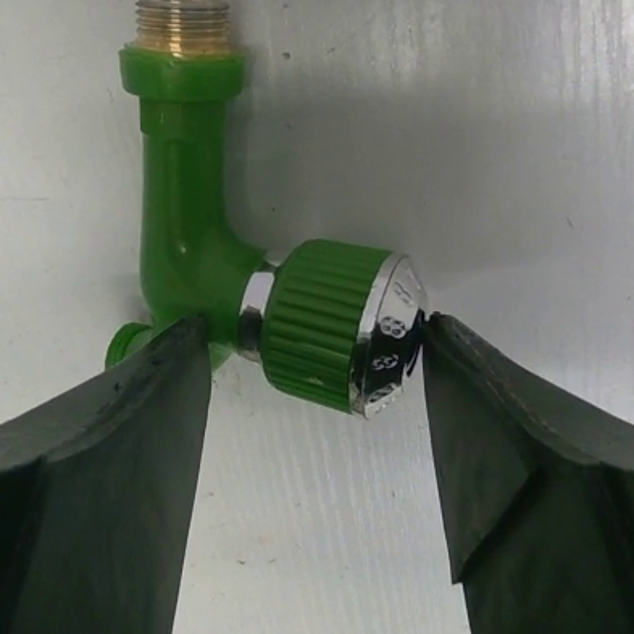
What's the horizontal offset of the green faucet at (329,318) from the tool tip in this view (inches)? right by 0.1 inches
